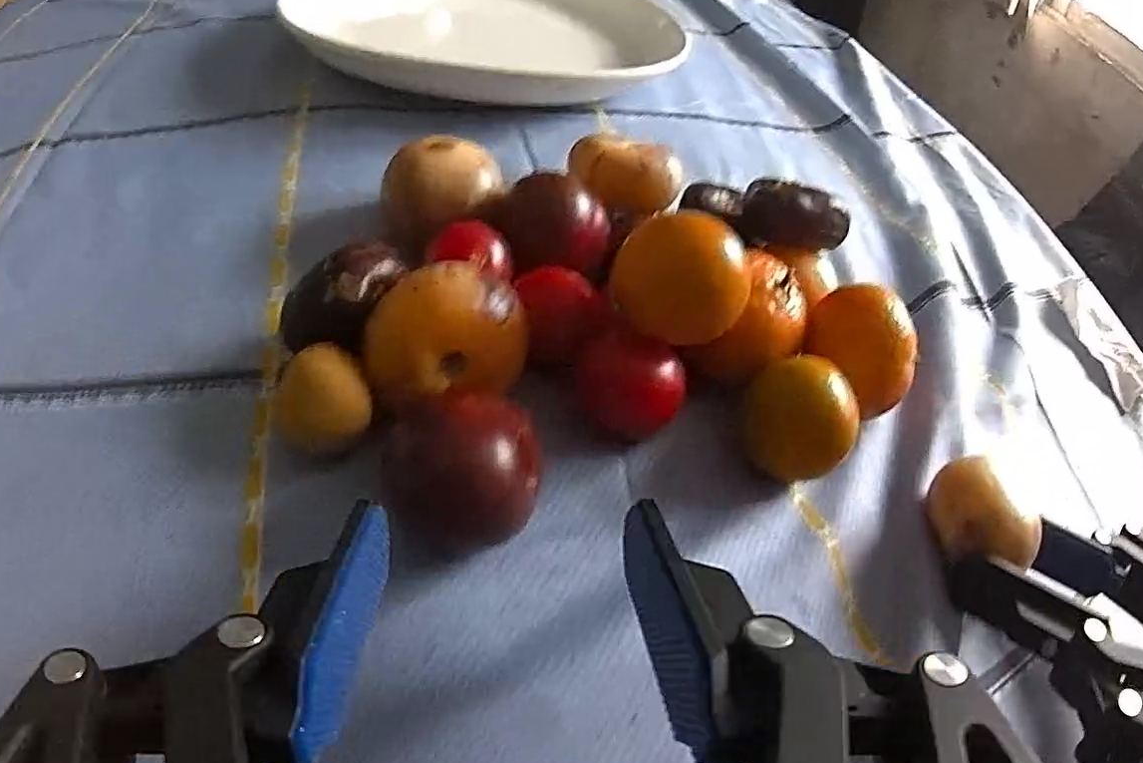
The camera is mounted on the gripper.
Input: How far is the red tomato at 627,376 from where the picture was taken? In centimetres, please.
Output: 16.6
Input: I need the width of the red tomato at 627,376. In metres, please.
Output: 0.032
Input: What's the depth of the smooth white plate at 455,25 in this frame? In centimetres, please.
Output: 36.7
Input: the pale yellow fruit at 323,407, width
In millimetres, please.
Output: 27
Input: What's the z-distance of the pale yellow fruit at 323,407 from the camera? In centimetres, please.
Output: 15.0
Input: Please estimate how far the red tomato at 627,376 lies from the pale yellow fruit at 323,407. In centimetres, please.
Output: 8.1
